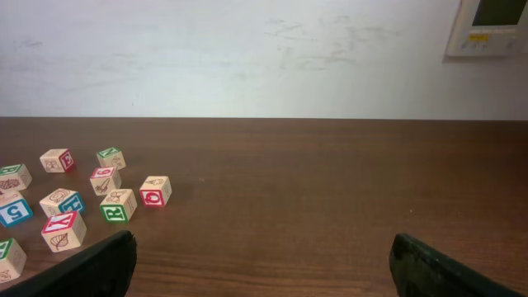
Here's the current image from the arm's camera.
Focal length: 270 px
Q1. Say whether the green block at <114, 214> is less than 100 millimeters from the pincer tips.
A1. No

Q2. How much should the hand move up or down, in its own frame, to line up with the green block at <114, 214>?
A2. Down: 145 millimeters

